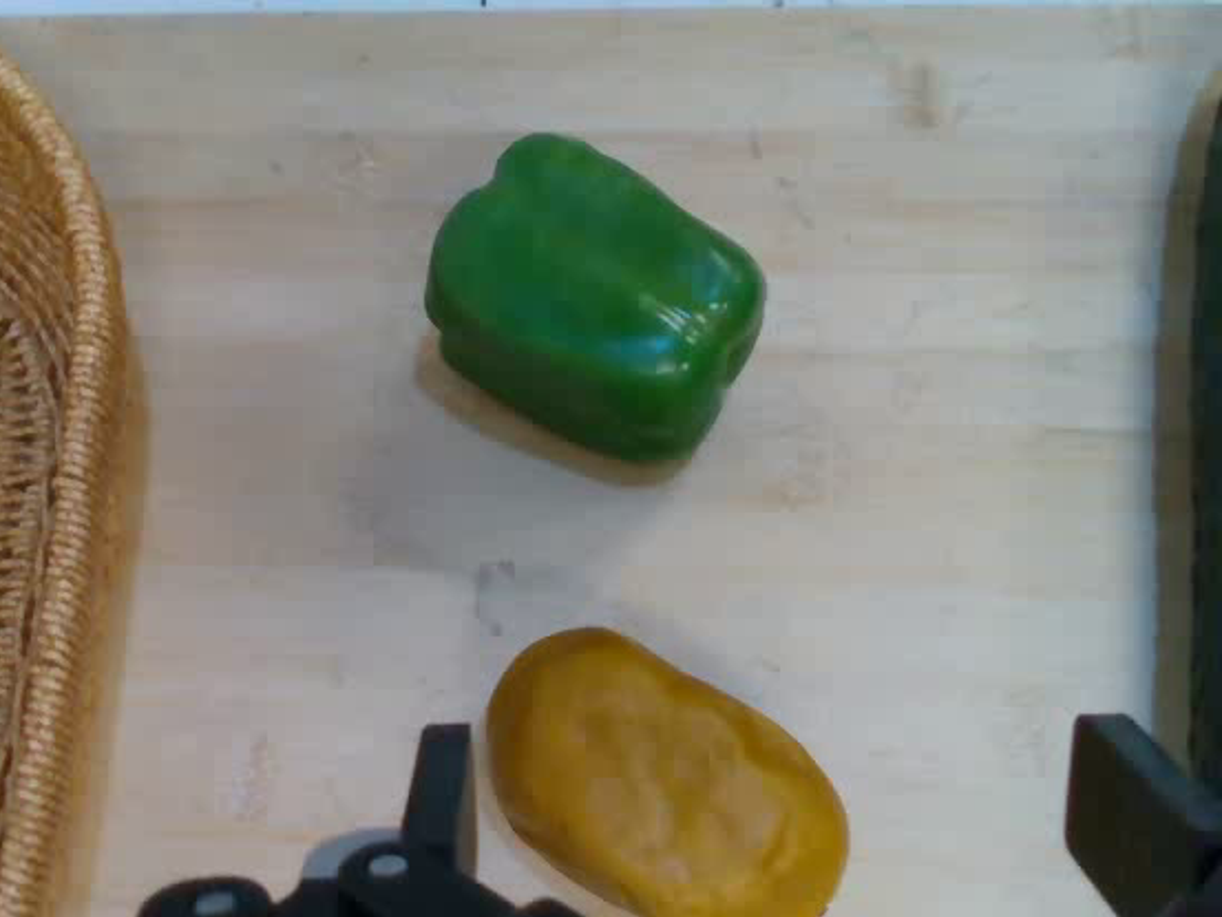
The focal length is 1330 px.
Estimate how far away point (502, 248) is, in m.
0.346
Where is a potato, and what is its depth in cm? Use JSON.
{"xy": [668, 794], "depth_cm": 30.8}
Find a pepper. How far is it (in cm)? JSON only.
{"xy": [593, 299], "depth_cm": 34.0}
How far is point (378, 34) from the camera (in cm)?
44.6
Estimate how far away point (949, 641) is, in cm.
36.5
